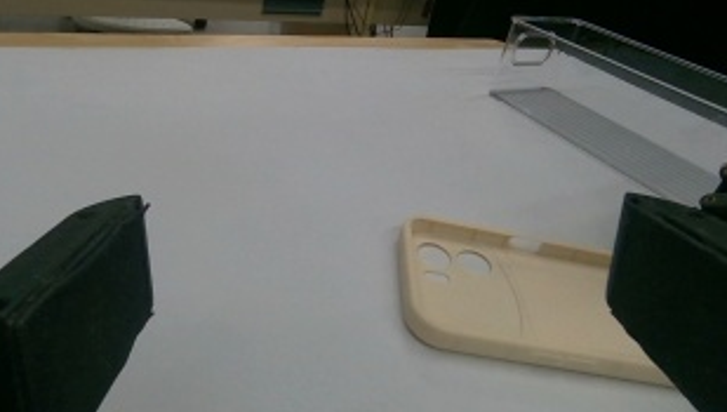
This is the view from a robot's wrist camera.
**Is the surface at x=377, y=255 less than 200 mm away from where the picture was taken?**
No.

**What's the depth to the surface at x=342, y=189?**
299 mm.

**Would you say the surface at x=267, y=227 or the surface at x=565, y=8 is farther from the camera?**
The surface at x=565, y=8.

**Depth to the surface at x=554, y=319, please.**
246 mm.

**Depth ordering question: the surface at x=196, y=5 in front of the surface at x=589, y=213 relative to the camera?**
No.

